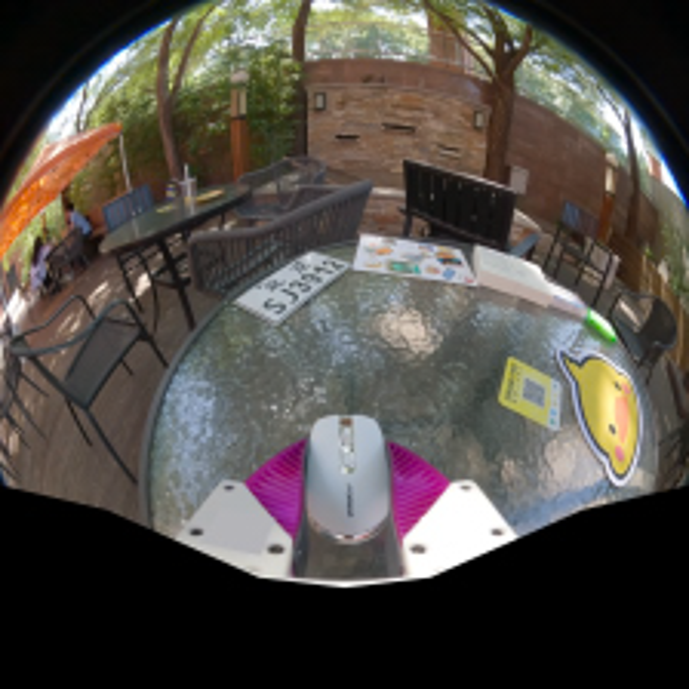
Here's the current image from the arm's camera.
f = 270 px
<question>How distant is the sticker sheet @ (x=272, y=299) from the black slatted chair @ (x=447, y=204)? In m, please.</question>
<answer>0.83m</answer>
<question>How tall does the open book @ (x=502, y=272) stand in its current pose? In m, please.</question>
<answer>0.03m</answer>
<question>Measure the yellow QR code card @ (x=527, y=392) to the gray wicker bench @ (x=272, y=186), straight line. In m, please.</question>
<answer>2.40m</answer>
